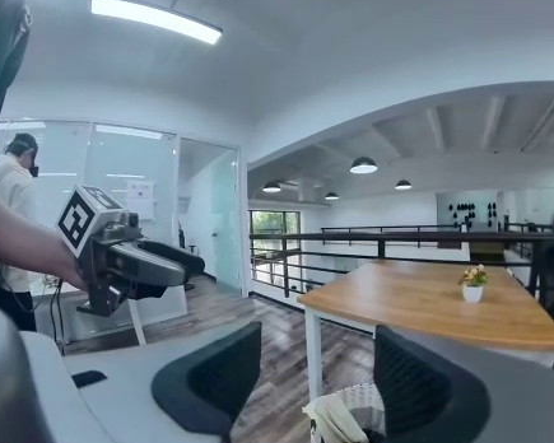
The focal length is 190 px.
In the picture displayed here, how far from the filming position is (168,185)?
2352 millimetres

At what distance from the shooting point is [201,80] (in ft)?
8.090

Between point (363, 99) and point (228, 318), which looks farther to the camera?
point (228, 318)

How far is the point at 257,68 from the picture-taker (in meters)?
2.497

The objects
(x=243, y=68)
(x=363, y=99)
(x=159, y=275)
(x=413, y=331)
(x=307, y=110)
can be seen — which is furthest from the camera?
(x=243, y=68)

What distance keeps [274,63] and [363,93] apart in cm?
154.7

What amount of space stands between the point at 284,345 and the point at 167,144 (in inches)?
105.94

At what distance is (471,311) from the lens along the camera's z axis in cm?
42.2

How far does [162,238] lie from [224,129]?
1.774 meters

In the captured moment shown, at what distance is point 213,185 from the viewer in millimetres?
3554

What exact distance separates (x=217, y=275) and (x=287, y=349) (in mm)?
2426

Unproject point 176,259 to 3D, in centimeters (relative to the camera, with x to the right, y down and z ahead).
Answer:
(-15.0, 5.3, 27.4)

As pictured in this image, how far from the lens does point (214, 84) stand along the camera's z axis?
8.549 ft

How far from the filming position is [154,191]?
224.1 cm

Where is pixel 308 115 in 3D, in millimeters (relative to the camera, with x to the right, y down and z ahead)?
(344, -1281, 2140)

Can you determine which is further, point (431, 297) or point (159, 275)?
point (431, 297)

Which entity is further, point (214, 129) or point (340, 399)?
point (214, 129)

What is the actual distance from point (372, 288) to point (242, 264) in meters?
2.364

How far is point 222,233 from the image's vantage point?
333.3cm

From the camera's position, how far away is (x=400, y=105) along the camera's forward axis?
1329 millimetres

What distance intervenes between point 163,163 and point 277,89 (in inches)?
73.49

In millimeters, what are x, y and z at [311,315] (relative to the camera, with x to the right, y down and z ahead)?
(142, 412, 776)

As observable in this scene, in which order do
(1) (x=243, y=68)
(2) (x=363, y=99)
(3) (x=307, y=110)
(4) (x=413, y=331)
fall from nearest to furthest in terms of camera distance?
(4) (x=413, y=331) < (2) (x=363, y=99) < (3) (x=307, y=110) < (1) (x=243, y=68)
